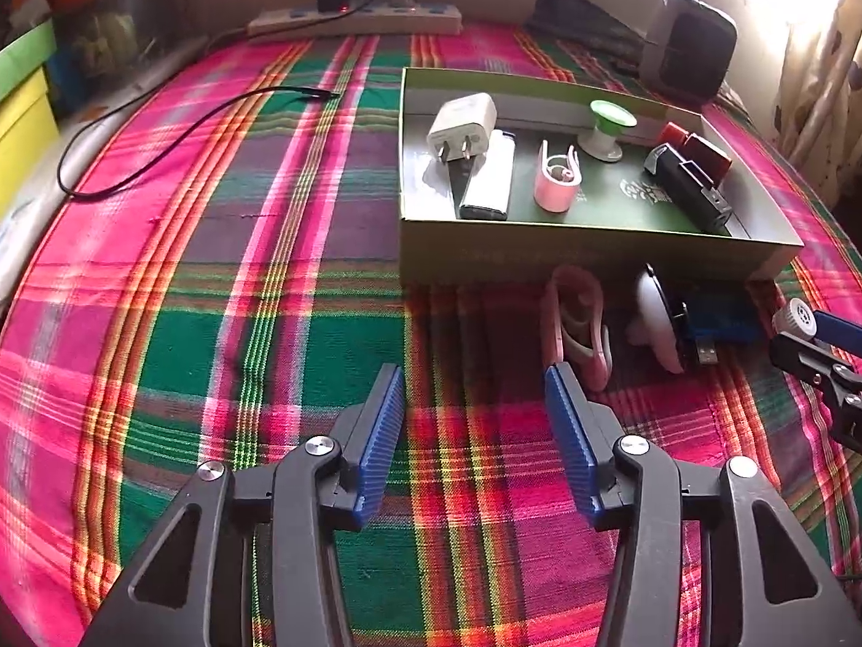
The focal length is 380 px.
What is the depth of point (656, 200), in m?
0.221
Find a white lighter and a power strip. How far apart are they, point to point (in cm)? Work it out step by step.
White lighter: at (488, 173), depth ≈ 19.1 cm
Power strip: at (357, 20), depth ≈ 34.9 cm
Offset across the image ≈ 27.8 cm
Depth offset = 34.9 - 19.1 = 15.8 cm
Distance = sqrt(offset across the image^2 + depth offset^2) = sqrt(27.8^2 + 15.8^2) = 32.0 cm
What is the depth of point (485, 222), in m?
0.129
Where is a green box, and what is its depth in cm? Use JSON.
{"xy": [596, 253], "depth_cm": 14.9}
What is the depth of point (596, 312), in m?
0.139
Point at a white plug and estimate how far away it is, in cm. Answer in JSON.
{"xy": [463, 127], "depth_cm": 18.9}
